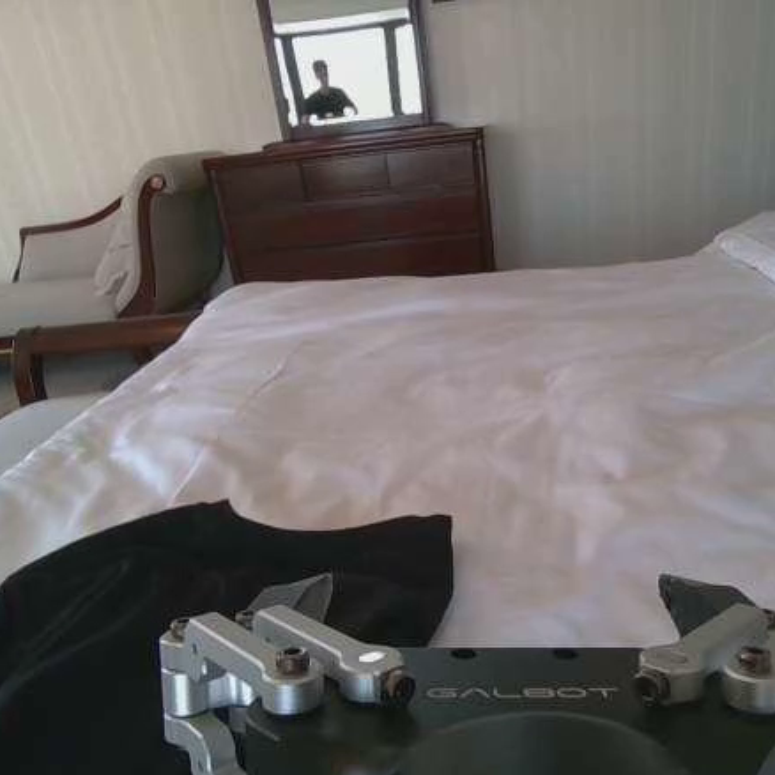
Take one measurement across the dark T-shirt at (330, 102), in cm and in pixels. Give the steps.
Actual size ≈ 21.0 cm
Edges: (304, 105), (350, 100)
Size in the image = √((350 - 304)² + (105 - 100)²) = 46 px
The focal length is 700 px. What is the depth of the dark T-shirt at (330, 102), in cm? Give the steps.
Depth = focal length × actual size / size in the image = 700 × 21.0 / 46 = 319.6 cm
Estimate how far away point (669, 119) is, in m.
3.136
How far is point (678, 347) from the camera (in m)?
0.906
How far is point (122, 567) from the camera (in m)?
0.539
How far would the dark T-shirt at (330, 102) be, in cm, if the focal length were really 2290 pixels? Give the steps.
Depth = focal length × actual size / size in the image = 2290 × 21.0 / 46 = 1045.4 cm
